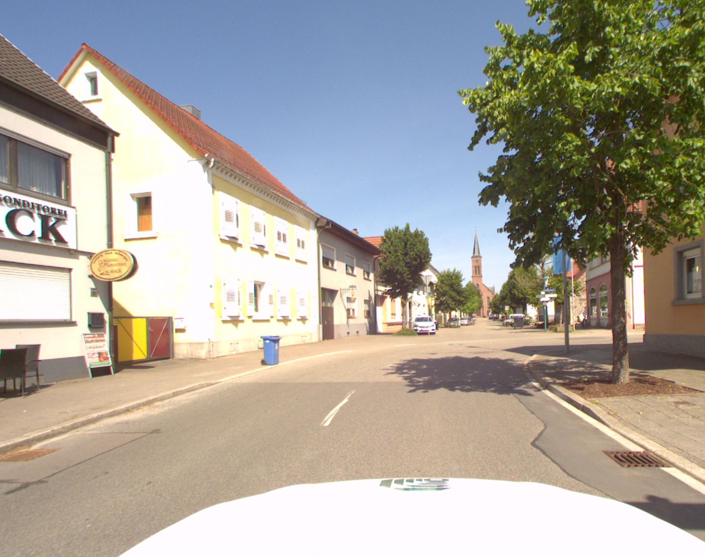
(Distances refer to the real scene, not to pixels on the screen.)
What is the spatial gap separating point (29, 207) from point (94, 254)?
1750 mm

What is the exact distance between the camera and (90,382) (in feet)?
35.1

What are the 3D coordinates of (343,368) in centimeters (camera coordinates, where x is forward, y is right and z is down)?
(1269, -19, 267)

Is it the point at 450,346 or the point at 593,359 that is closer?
the point at 593,359

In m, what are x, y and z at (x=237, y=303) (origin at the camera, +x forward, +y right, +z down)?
(17.56, -4.40, 1.02)

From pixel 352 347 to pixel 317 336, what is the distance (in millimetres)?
4928

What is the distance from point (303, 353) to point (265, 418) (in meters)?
10.9

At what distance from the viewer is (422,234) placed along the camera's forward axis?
31329 mm

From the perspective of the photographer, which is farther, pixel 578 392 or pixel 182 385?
pixel 182 385

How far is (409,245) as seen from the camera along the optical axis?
30.6 meters

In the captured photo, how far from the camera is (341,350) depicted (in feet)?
60.9

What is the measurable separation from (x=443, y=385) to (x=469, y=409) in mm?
2349

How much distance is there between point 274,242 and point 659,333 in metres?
16.3

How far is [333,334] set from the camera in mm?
28034

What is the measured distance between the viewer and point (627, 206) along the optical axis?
7.21 m

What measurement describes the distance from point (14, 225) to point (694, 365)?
1520 cm

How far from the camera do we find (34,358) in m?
9.57

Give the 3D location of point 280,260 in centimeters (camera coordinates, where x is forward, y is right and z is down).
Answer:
(2159, -332, -82)

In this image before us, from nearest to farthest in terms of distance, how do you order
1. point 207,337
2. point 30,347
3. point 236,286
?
1. point 30,347
2. point 207,337
3. point 236,286

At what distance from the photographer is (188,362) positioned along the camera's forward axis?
15.3m

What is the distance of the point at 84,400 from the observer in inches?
328

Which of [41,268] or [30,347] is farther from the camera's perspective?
[41,268]

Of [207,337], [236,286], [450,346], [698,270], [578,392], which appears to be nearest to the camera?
[578,392]
